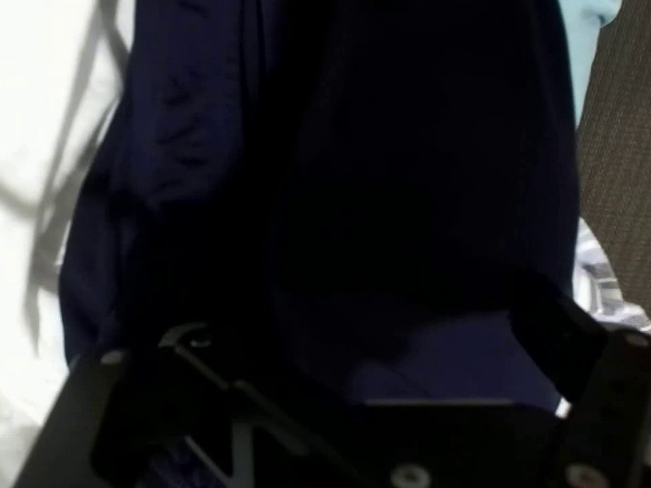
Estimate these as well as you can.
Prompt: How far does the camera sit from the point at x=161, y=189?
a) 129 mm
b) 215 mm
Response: a) 129 mm

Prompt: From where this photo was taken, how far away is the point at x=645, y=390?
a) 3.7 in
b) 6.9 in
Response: a) 3.7 in

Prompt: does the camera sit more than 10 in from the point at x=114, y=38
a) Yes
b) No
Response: b) No

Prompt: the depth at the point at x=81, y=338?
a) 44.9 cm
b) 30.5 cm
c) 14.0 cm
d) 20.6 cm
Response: c) 14.0 cm

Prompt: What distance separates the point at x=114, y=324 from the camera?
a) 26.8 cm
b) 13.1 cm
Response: b) 13.1 cm

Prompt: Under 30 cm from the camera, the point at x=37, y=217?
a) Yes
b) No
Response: a) Yes

